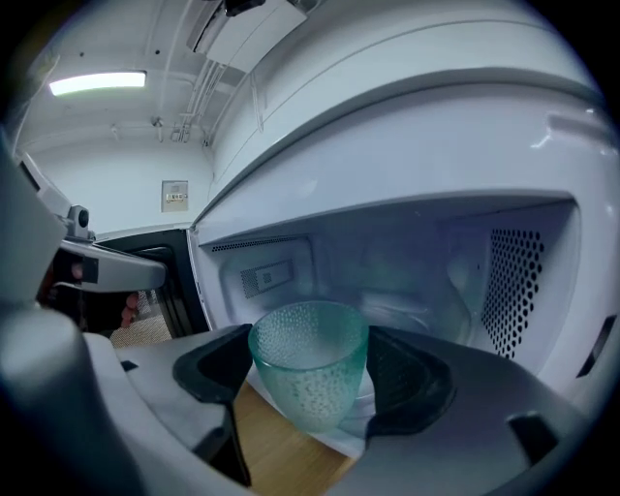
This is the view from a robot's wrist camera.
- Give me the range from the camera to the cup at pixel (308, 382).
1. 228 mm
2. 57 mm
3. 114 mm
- 2
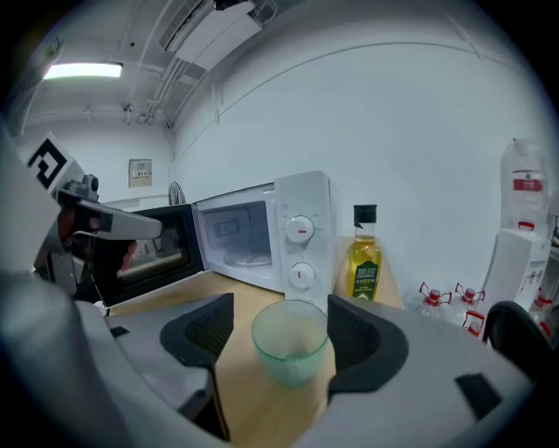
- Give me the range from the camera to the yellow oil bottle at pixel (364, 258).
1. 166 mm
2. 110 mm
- 1
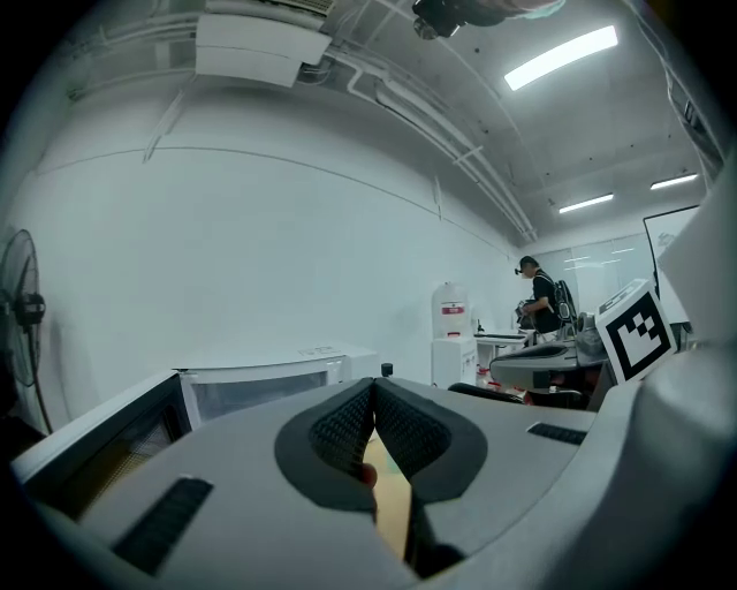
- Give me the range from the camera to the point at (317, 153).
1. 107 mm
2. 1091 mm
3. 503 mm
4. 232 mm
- 2
